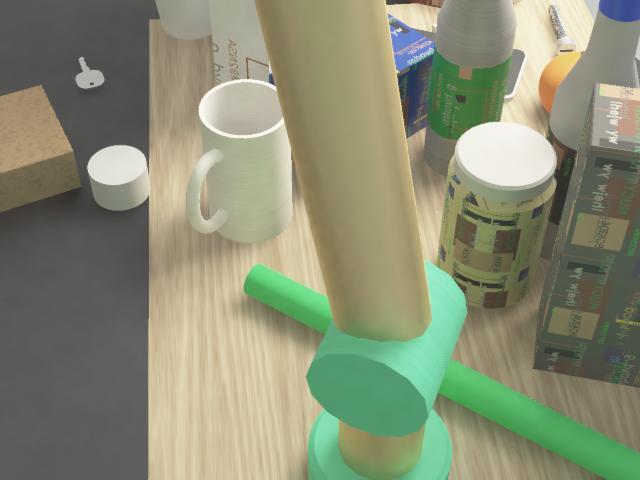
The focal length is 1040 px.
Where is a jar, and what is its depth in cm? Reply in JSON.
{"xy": [496, 212], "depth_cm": 68.9}
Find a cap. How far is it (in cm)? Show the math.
Position in the image: (119, 177)
Endpoints: (113, 146), (124, 209)
Apparent size = √((124 − 113)² + (209 − 146)²) = 64 px
Real size ≈ 5.3 cm
Depth = focal length × real size / apparent size = 1040 × 5.3 / 64 = 86.1 cm
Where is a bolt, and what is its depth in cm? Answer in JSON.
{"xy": [560, 32], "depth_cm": 98.1}
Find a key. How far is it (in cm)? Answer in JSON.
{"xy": [89, 78], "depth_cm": 94.9}
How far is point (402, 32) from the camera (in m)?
0.868
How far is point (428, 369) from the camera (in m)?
0.540
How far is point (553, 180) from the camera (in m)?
0.706
